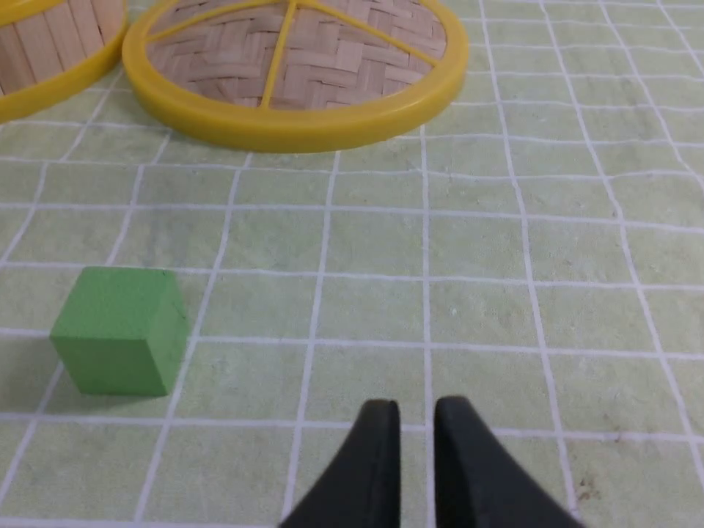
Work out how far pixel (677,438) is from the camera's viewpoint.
In this image, the depth of pixel (677,438) is roughly 24.2 centimeters.

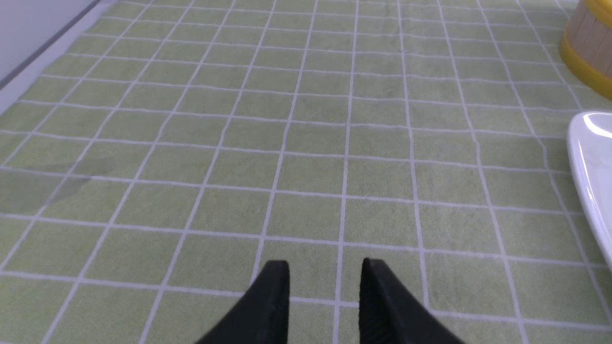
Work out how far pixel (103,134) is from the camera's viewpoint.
In this image, the depth of pixel (103,134) is roughly 33.5 centimeters.

